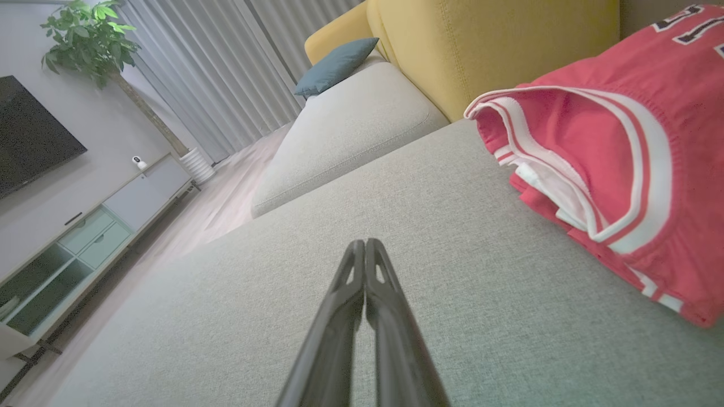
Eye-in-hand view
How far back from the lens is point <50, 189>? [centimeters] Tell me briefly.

The camera sees point <50, 189> at a depth of 202.7 cm.

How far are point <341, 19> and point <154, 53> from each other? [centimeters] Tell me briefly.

A straight line from point <341, 19> to point <154, 53> would be 249.1 cm long.

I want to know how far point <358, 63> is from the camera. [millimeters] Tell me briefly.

Point <358, 63> is at a depth of 1605 mm.

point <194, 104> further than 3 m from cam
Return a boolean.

true

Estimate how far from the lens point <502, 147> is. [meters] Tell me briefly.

The distance from the camera to point <502, 147> is 0.236 m.

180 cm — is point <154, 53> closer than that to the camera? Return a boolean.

false

